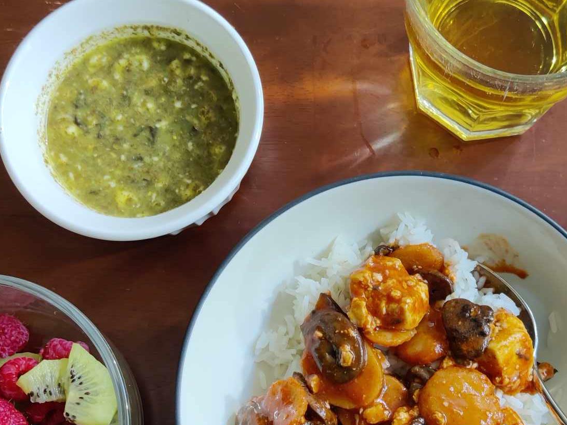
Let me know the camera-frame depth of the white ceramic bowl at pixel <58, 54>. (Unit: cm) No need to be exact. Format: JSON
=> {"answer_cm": 36}
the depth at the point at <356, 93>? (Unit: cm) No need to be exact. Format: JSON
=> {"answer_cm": 41}
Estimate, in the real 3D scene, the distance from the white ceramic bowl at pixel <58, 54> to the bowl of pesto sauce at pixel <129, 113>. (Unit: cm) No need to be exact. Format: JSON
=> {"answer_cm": 4}
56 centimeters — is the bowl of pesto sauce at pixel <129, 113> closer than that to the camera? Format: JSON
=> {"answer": true}
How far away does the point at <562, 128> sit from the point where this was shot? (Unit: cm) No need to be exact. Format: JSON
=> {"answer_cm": 41}
